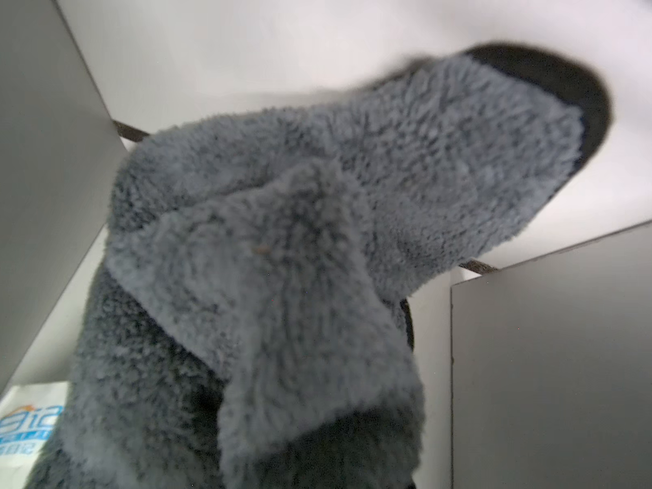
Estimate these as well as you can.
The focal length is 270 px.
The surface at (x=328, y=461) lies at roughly 6 cm from the camera.
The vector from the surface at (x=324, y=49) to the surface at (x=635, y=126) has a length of 8 cm.
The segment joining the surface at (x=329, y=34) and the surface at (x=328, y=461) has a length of 9 cm.
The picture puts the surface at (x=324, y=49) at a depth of 7 cm.
